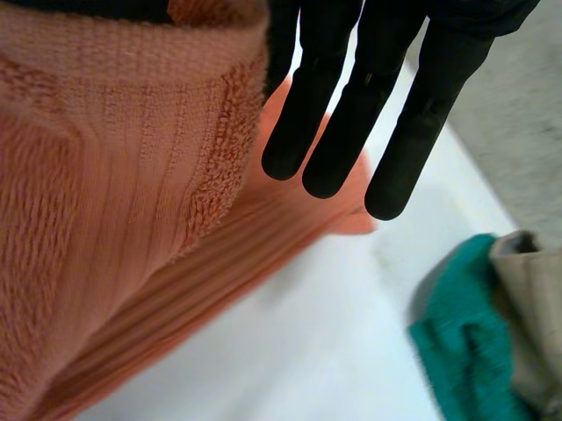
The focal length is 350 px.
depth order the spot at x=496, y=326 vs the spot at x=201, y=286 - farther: The spot at x=496, y=326.
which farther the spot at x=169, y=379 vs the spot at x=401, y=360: The spot at x=401, y=360.
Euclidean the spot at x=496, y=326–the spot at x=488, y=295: 33 mm.
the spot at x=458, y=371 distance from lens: 227 mm.
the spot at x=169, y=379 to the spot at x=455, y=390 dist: 187 mm.
